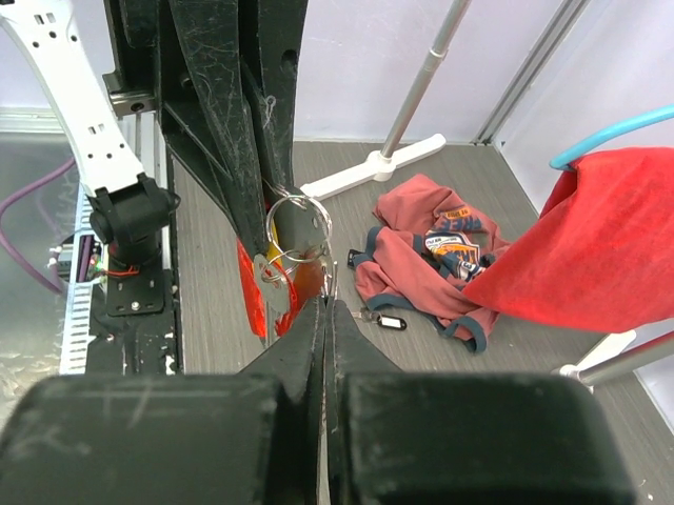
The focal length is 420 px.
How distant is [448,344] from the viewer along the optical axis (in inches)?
24.68

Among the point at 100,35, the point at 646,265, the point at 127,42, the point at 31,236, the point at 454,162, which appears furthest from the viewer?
the point at 454,162

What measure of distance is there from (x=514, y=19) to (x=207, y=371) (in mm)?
807

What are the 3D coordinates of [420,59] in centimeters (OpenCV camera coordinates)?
(17.1, -38.0, 78.8)

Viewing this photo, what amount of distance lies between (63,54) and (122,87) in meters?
0.305

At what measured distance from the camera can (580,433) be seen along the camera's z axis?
0.031 meters

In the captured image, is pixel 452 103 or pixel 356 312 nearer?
pixel 356 312

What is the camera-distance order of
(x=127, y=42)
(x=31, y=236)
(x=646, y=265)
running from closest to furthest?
1. (x=127, y=42)
2. (x=646, y=265)
3. (x=31, y=236)

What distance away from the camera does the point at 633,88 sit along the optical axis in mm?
677

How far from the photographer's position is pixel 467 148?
36.59 inches

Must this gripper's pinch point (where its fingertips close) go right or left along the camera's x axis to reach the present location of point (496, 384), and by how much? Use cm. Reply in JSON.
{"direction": "right", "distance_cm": 1.6}

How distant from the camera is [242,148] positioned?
0.159 meters

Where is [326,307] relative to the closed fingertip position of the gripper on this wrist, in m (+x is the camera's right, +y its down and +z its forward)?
(0.001, -0.002, -0.018)

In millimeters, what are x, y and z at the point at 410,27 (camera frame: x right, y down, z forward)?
(140, -409, 731)

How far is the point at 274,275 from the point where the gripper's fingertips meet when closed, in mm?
32

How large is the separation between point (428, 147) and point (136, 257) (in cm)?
59.7

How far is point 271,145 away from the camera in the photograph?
164 mm

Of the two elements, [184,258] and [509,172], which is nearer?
[184,258]

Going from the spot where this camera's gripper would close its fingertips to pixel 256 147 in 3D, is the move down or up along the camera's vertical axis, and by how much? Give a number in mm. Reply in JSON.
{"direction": "up", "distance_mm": 62}

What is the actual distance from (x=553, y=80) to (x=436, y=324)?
0.567 meters

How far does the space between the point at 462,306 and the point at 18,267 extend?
611 mm

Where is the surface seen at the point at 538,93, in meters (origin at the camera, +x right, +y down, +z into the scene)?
(0.432, -0.343, 0.855)

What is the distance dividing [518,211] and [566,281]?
1.330 feet

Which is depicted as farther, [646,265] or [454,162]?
[454,162]

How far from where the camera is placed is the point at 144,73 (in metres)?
0.176

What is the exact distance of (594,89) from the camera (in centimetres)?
73.9

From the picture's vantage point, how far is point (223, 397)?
0.033 metres
